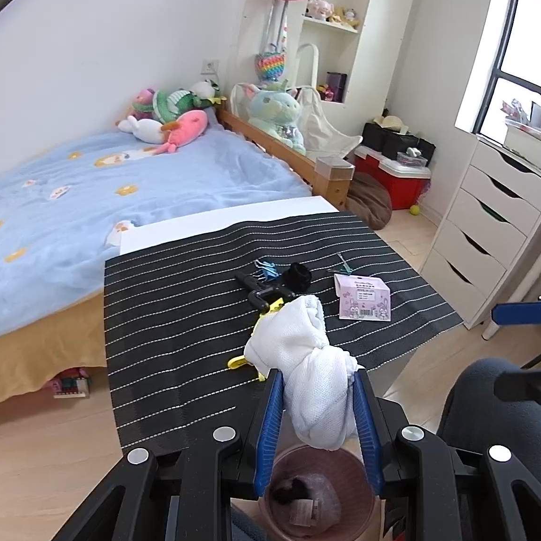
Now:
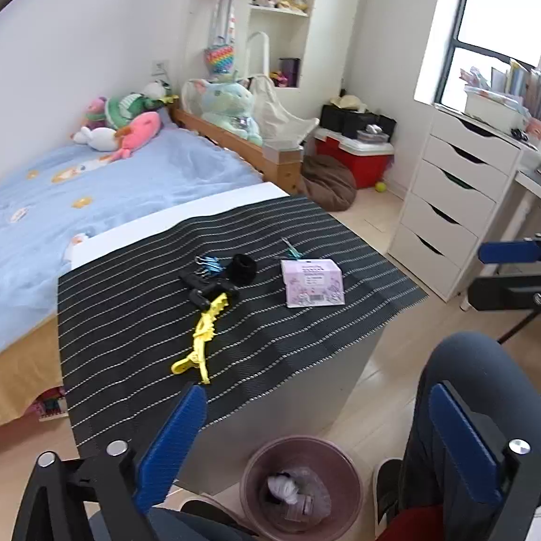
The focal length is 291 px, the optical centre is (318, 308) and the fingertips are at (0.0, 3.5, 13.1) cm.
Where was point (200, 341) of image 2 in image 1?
[258, 340]
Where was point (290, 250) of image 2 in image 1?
[343, 265]
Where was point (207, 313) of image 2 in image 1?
[265, 314]
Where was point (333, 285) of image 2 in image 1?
[382, 303]
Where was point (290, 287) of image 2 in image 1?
[344, 300]
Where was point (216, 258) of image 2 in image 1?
[272, 264]
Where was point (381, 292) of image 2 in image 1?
[423, 314]
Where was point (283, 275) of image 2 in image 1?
[336, 288]
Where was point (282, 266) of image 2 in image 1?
[336, 280]
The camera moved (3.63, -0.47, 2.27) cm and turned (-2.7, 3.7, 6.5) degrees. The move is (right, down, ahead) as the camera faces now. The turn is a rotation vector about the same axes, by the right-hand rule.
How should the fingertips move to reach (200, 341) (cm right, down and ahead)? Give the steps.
In image 1: (258, 340)
Lens distortion: too large to triangulate
Depth by eye ≈ 25.5 cm
Right of the camera ≈ -11.0 cm
Down from the camera ≈ 3.1 cm
From the fingertips = (right, down, depth) − fingertips = (-11.0, 3.1, 25.5) − (0.0, 3.5, 13.1) = (-11.0, -0.4, 12.4) cm
If I closed now, would that point be between the fingertips? no
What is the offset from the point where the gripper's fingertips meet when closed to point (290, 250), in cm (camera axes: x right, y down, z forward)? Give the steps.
In image 1: (343, 265)
Lens distortion: small
Corrected for the turn = (343, 265) rotated by (2.7, -3.7, -6.5) degrees = (318, 250)
Disparity in x = 318 − 290 = 28 px
Pixels from centre = 318 − 318 = 0 px
Depth = (focal length × move right − pixels from centre × move ahead) ÷ disparity = (291 × 3.63 − 0 × 2.27) ÷ 28 = (1056.33 − 0) ÷ 28 = 1056.33 ÷ 28 = 37.7 cm
Right of the camera ≈ -3.6 cm
Down from the camera ≈ -7.7 cm
From the fingertips = (right, down, depth) − fingertips = (-3.6, -7.7, 37.7) − (0.0, 3.5, 13.1) = (-3.6, -11.2, 24.6) cm
If I closed now, would that point be between the fingertips? no
